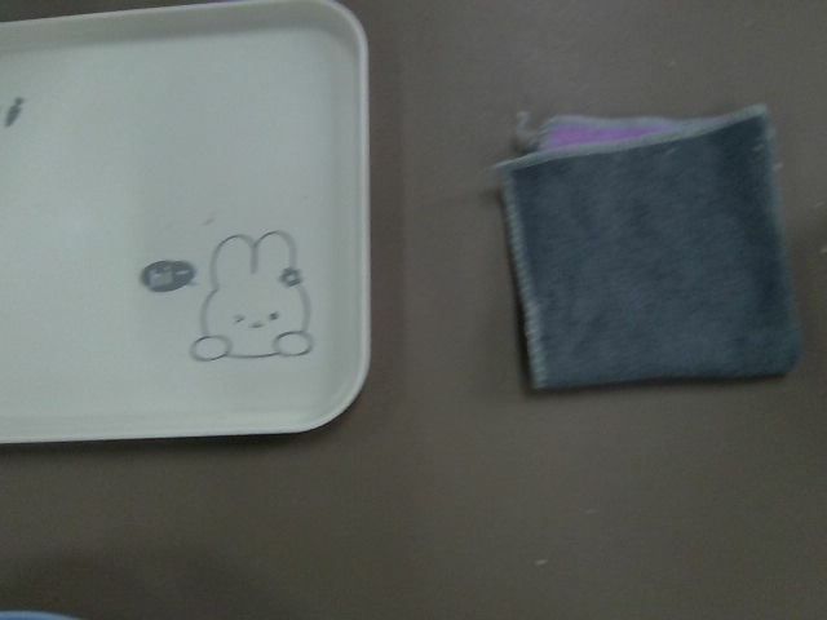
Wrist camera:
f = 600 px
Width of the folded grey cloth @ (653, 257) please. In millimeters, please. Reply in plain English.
The breadth of the folded grey cloth @ (653, 257) is about 122 millimeters.
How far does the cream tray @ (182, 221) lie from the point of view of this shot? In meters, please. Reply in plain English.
The distance between the lens and the cream tray @ (182, 221) is 0.305 meters.
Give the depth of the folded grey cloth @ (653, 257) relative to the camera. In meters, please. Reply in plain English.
From the lens, the folded grey cloth @ (653, 257) is about 0.275 meters away.
